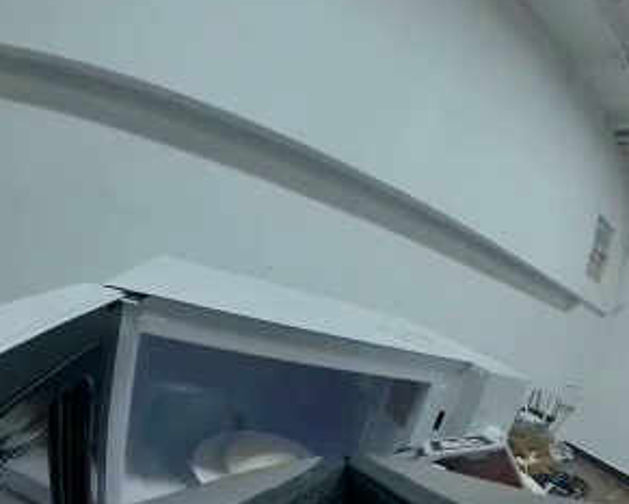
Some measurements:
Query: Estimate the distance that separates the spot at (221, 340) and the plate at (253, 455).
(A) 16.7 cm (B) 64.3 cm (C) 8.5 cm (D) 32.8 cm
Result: (A) 16.7 cm
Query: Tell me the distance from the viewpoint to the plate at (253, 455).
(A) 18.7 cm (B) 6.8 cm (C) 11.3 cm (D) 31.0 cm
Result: (D) 31.0 cm
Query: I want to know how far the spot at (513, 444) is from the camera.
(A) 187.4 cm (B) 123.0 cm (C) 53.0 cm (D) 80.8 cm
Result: (A) 187.4 cm
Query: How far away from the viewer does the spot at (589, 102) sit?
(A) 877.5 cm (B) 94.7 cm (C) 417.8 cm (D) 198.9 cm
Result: (D) 198.9 cm
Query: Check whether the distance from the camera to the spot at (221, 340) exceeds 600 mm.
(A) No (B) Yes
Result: (A) No
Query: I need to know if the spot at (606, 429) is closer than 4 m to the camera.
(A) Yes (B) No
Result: (A) Yes
